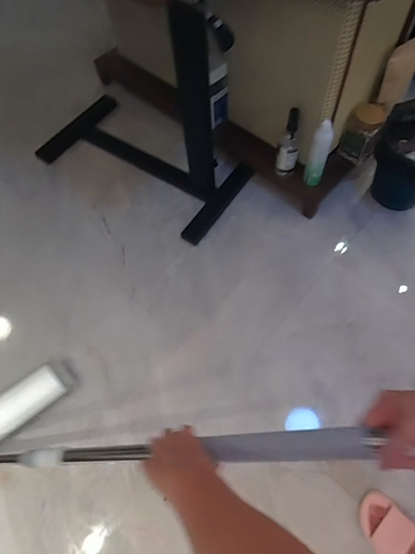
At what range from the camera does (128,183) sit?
1390 millimetres

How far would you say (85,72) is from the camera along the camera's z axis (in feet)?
5.202

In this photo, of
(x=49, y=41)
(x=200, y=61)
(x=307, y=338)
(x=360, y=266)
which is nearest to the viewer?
(x=200, y=61)

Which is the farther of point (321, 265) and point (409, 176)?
point (321, 265)

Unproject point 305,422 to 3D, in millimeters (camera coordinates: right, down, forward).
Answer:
(266, 392, 956)

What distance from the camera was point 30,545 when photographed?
90.7cm

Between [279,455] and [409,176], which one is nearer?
[279,455]

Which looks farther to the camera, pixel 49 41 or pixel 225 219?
pixel 49 41

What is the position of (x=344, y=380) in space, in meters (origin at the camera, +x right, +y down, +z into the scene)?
(0.394, 0.296, 1.008)

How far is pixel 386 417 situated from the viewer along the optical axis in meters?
0.361

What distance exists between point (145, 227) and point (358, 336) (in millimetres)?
800

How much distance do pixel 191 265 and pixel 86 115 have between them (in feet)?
2.768

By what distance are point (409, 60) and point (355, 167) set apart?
368mm

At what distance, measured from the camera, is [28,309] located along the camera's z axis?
1139 mm

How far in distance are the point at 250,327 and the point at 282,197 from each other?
510 millimetres

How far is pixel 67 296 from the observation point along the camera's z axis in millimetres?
1152

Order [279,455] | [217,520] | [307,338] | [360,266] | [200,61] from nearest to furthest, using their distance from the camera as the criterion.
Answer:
1. [217,520]
2. [279,455]
3. [200,61]
4. [307,338]
5. [360,266]

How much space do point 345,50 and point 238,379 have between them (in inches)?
36.63

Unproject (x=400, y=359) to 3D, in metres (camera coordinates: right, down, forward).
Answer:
(0.562, 0.240, 1.014)

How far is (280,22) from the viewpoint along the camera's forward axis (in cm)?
88.8

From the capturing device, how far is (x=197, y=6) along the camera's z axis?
75.3 cm

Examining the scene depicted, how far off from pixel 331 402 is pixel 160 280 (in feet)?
2.089

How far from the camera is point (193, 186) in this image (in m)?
1.335
